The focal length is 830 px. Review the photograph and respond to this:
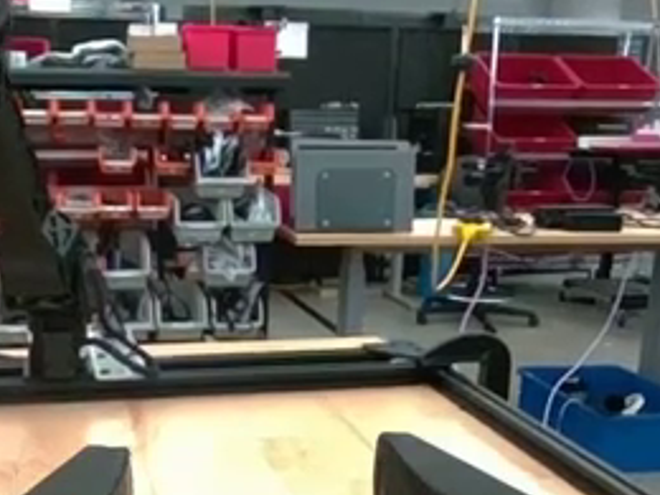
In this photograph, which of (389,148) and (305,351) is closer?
(305,351)

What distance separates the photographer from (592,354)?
3.447 metres

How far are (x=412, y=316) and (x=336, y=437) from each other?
2.937 meters

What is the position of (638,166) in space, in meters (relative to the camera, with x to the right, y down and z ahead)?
(1.061, -0.275, 3.176)

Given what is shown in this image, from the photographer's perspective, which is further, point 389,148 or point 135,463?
point 389,148

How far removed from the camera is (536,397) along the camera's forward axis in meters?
2.613

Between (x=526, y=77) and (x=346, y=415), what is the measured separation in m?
2.822

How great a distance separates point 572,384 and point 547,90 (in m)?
1.180

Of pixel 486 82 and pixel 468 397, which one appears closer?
pixel 468 397

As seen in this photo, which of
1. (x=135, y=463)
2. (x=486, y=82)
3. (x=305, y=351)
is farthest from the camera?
(x=486, y=82)

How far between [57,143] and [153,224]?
0.364 m

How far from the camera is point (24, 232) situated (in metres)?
0.648

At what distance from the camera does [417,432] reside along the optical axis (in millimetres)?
696

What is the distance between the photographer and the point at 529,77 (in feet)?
10.980

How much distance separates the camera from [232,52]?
7.526 ft

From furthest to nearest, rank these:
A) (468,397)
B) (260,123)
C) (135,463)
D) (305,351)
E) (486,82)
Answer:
(486,82) → (260,123) → (305,351) → (468,397) → (135,463)

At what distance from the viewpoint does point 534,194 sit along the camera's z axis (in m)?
3.043

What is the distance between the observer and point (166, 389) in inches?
29.03

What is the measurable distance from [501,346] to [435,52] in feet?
11.041

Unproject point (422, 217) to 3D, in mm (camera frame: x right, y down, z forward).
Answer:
(276, -90, 2698)

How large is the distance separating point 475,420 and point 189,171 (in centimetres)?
173.3

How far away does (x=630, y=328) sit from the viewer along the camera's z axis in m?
3.791

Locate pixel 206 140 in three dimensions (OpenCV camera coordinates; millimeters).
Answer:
(-349, -297, 2306)
